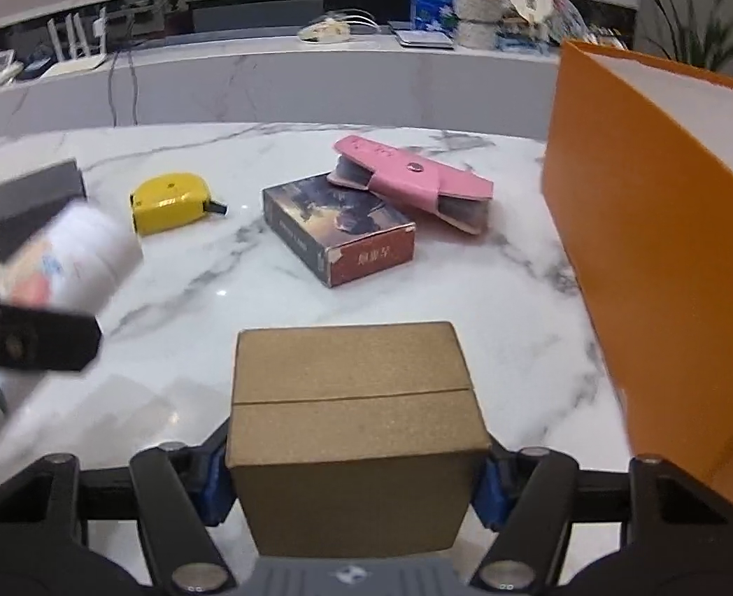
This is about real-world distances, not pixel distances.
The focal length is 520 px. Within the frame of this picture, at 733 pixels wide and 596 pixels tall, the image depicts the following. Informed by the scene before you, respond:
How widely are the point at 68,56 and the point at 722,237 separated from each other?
1683 mm

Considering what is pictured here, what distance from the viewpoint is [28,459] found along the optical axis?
0.18m

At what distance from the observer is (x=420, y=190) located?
0.30 metres

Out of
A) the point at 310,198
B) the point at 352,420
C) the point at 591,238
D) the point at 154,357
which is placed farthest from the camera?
the point at 310,198

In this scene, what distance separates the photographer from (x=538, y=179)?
397 mm

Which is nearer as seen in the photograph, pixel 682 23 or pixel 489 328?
pixel 489 328

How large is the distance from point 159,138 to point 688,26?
1.59 meters

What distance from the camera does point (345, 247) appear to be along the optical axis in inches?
10.77

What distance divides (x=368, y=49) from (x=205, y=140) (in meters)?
0.92

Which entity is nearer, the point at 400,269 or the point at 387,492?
the point at 387,492

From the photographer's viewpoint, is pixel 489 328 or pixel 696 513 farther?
pixel 489 328

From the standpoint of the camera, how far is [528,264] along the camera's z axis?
1.003 ft

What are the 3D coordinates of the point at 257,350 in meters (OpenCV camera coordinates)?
(-0.026, 0.013, 0.123)

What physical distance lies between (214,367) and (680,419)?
0.19 metres

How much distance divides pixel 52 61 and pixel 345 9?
2.975 feet

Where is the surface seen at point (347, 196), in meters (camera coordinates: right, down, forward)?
(-0.011, -0.061, 0.315)

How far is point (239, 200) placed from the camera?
0.35 metres

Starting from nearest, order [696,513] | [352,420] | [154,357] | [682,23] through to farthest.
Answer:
[696,513] < [352,420] < [154,357] < [682,23]

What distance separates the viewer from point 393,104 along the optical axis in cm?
128.6

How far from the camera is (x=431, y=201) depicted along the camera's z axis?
300 millimetres

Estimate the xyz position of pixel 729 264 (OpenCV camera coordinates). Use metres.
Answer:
(0.114, -0.011, 0.136)

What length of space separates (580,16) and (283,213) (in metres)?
1.50

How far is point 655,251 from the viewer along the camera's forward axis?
0.19 meters
